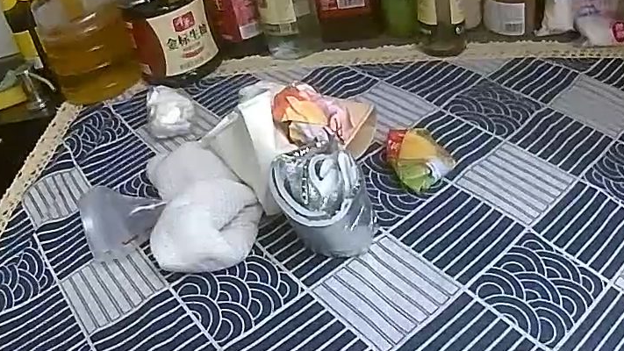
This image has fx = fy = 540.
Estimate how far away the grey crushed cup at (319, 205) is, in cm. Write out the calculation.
Real size ~ 5.3 cm
Endpoints: (287, 219), (366, 186)
Size in the image = sqrt((366 - 287)**2 + (219 - 186)**2) = 86 px
Depth = focal length * real size / size in the image = 540 * 5.3 / 86 = 33.3 cm
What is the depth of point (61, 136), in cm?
60.9
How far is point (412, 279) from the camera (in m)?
0.359
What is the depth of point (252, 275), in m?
0.394
